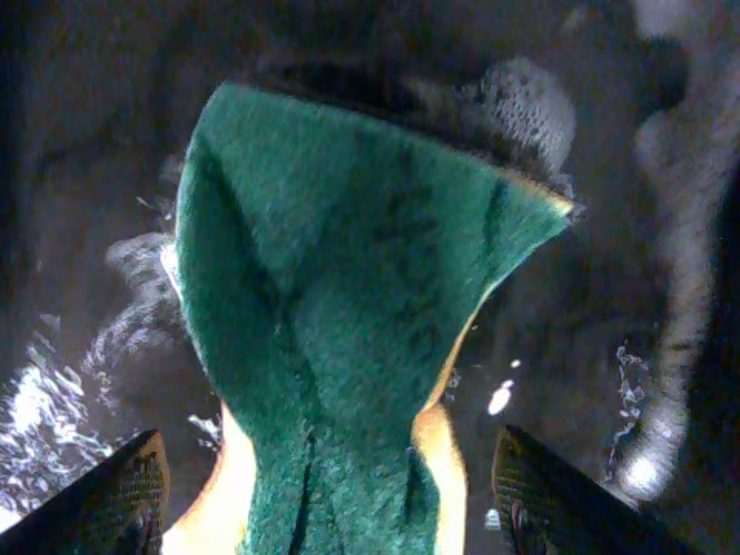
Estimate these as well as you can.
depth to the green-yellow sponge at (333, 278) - 10 cm
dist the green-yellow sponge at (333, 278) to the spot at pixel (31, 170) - 8 cm
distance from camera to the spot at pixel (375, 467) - 10 cm
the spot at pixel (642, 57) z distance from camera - 11 cm
